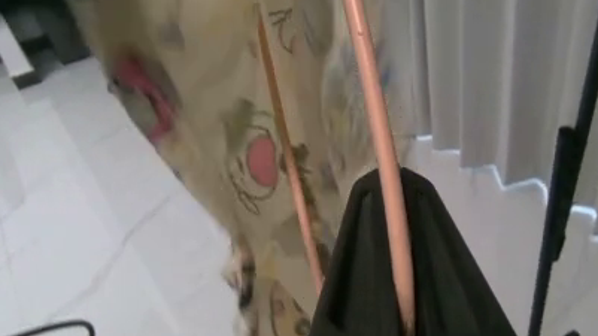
Is it the case that point (136, 329) lies farther from the camera than point (416, 33)?
A. Yes
B. No
B
Figure out whether point (534, 172) or point (397, 99) is nearer the camera.
A. point (397, 99)
B. point (534, 172)
B
the depth at point (564, 332)?
A. 2.50 m
B. 0.55 m
C. 1.17 m
C
Compute the depth of point (224, 321) in camera coordinates.
A. 2.71 m
B. 1.40 m
B
Quick one: depth of point (196, 260)?
A. 0.85 m
B. 1.60 m
B
